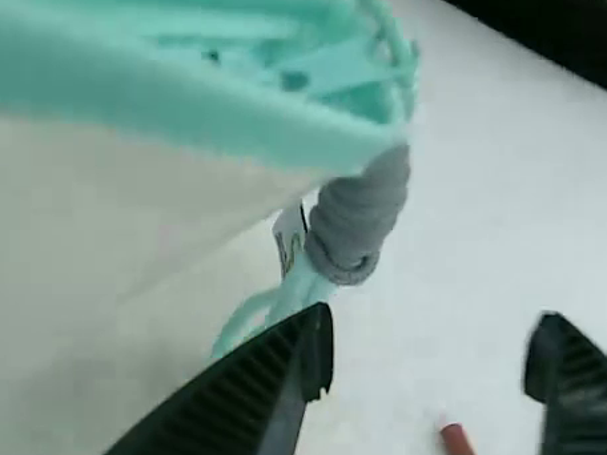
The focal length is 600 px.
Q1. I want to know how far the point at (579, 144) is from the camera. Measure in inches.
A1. 12.7 inches

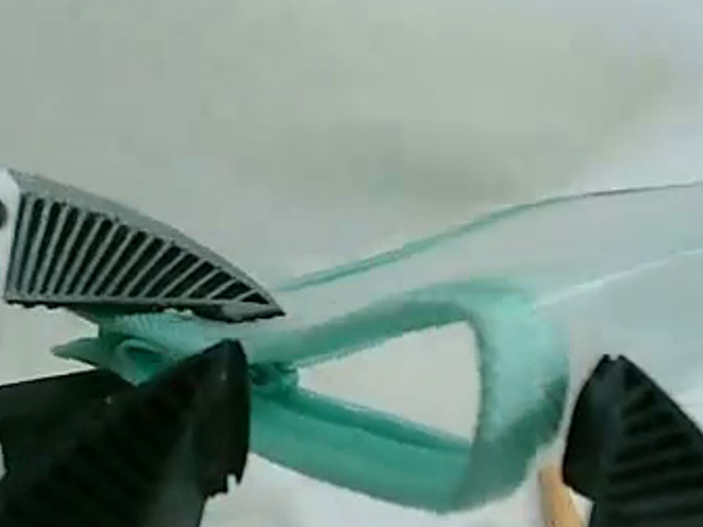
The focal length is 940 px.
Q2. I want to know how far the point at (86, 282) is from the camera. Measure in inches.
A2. 6.7 inches

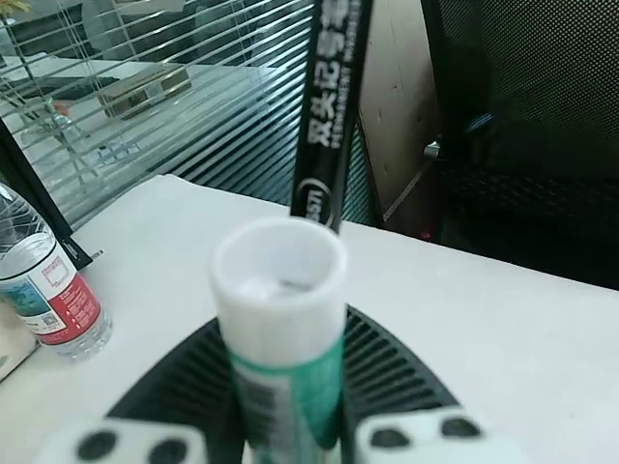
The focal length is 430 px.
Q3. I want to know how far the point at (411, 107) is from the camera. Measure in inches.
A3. 43.1 inches

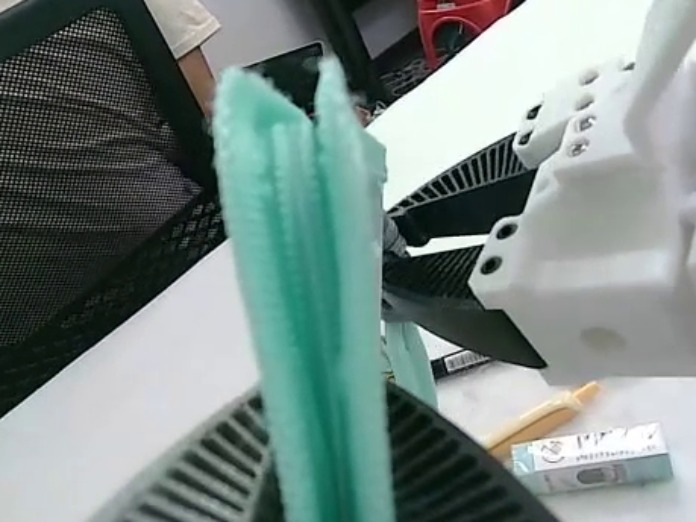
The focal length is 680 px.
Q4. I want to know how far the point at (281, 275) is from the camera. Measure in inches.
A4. 3.6 inches

